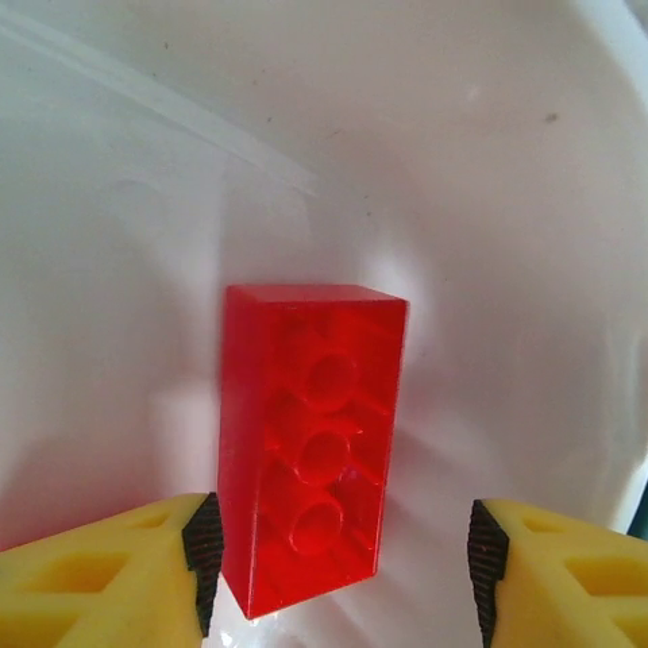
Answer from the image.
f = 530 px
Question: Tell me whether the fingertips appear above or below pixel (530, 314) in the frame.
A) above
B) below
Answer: B

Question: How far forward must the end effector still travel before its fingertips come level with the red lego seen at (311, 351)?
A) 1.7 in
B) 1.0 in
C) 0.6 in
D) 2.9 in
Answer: C

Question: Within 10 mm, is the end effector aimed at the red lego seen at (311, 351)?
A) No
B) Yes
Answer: A

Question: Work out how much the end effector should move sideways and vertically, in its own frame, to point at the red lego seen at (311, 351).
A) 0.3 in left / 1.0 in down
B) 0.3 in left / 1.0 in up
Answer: B

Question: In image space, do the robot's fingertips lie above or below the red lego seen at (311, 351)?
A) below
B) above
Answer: A

